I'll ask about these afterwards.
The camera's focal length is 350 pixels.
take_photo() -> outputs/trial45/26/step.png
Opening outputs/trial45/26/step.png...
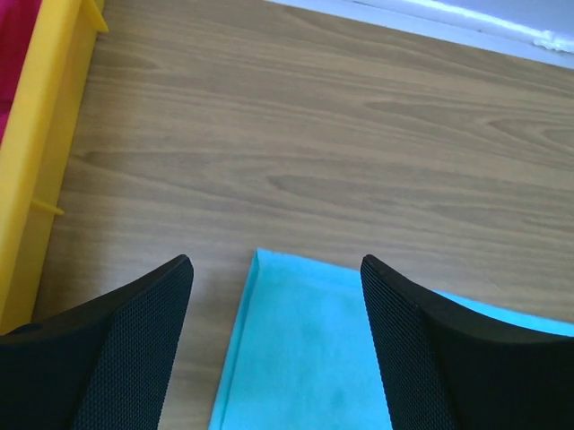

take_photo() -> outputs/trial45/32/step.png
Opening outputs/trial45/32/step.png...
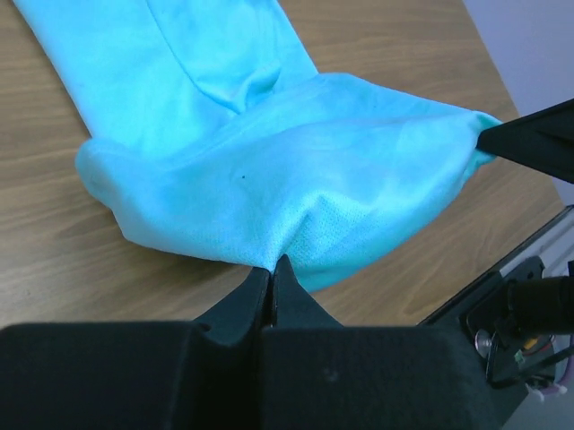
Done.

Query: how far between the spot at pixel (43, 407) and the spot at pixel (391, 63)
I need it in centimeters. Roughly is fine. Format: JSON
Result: {"result_cm": 49}
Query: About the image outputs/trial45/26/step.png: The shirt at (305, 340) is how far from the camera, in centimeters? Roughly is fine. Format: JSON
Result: {"result_cm": 21}
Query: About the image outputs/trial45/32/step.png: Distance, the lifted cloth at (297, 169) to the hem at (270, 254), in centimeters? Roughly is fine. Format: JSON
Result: {"result_cm": 5}
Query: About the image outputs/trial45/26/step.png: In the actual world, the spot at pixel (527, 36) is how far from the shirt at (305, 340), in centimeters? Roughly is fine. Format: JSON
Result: {"result_cm": 31}
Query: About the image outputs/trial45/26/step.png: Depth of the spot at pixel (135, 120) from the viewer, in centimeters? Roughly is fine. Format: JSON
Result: {"result_cm": 23}
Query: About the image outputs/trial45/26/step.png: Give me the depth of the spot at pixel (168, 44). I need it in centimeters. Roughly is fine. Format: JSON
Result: {"result_cm": 24}
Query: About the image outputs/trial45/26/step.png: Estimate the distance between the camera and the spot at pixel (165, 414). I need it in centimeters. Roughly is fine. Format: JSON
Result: {"result_cm": 20}
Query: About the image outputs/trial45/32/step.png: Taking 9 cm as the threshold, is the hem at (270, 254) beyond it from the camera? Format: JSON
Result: {"result": true}
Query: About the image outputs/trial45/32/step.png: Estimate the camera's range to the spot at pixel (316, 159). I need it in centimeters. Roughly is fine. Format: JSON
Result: {"result_cm": 17}
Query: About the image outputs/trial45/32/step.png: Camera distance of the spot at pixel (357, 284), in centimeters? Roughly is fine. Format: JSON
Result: {"result_cm": 32}
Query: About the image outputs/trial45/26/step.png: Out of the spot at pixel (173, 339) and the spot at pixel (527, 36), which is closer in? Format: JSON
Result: {"result": "spot at pixel (173, 339)"}
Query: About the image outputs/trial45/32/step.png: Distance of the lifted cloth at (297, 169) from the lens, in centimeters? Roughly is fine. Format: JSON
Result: {"result_cm": 16}
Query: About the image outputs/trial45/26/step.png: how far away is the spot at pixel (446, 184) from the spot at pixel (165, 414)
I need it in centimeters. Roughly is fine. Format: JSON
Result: {"result_cm": 23}
